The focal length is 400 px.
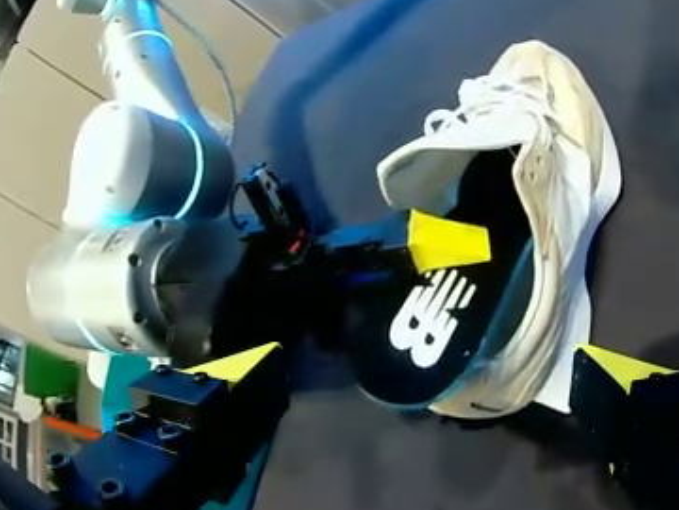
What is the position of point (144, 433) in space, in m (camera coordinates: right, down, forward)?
(-0.042, 0.037, 0.069)

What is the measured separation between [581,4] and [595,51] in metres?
0.078

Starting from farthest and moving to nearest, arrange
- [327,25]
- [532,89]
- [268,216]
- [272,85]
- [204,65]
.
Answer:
1. [204,65]
2. [272,85]
3. [327,25]
4. [532,89]
5. [268,216]

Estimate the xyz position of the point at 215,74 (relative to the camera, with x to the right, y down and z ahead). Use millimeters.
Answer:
(-723, -943, 1966)

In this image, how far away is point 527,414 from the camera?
23.4 cm

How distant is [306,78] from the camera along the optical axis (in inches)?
28.31

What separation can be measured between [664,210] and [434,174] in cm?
16.1

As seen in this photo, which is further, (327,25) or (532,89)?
(327,25)

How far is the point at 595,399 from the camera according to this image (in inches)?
3.16

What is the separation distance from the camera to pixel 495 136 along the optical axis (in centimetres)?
17.6

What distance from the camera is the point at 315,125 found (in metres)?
0.609

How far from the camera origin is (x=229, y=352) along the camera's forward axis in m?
0.174

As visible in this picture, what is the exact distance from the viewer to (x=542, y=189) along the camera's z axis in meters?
0.170

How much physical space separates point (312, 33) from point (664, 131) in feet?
2.662

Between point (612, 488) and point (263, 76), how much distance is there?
1.062 metres

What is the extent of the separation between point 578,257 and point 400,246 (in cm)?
10.4

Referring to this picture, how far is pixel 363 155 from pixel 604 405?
0.434 m

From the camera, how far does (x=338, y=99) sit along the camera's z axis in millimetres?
585

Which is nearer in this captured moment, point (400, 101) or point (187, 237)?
point (187, 237)

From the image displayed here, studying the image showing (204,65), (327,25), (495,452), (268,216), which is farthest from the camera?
(204,65)

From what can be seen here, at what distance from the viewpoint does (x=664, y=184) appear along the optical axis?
198mm

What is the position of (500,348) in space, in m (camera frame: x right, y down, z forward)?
(0.074, 0.046, 0.174)

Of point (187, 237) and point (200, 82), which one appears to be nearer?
point (187, 237)
